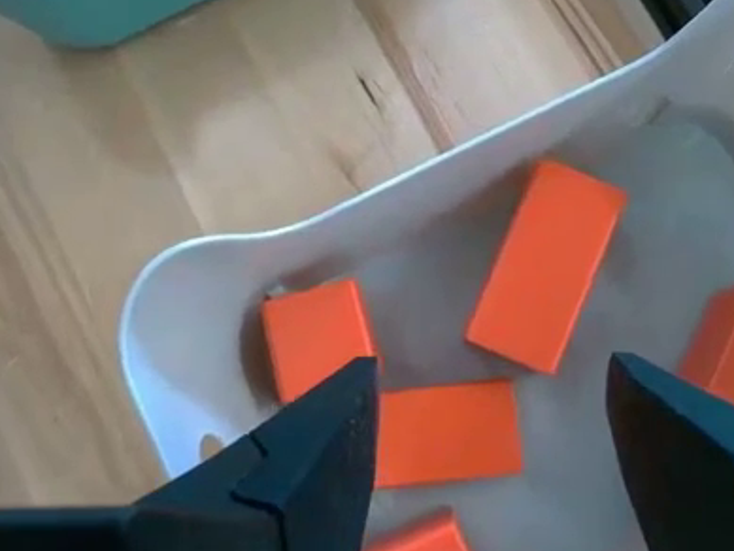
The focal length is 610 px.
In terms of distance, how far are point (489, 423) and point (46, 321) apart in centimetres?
16.1

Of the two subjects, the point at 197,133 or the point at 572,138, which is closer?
the point at 572,138

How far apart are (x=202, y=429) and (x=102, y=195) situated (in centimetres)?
12.3

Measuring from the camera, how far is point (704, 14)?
0.146 meters

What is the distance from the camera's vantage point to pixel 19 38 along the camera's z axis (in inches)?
9.85

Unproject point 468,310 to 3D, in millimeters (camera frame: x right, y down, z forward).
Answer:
(36, 12, 211)

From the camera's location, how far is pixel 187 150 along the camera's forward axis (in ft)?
0.778

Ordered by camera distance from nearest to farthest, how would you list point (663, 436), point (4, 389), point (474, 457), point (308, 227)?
point (663, 436), point (308, 227), point (474, 457), point (4, 389)

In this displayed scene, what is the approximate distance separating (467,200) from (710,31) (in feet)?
0.292

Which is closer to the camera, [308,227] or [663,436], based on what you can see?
[663,436]

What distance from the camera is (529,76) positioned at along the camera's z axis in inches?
8.91

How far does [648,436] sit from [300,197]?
0.169 meters

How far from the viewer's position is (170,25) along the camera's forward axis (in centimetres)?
24.5

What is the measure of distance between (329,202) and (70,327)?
0.335ft

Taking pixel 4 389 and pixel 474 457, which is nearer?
pixel 474 457

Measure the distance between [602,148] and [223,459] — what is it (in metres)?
0.182

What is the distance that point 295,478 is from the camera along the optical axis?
0.066 m

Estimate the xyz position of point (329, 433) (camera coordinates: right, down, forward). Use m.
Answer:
(-0.004, 0.020, 0.077)

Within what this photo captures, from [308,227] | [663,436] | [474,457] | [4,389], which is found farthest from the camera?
[4,389]

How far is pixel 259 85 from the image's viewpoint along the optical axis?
239 millimetres

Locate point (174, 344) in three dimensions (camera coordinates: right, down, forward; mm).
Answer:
(-46, 17, 155)

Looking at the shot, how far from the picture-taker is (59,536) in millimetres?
38

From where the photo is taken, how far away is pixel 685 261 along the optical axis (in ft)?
0.677
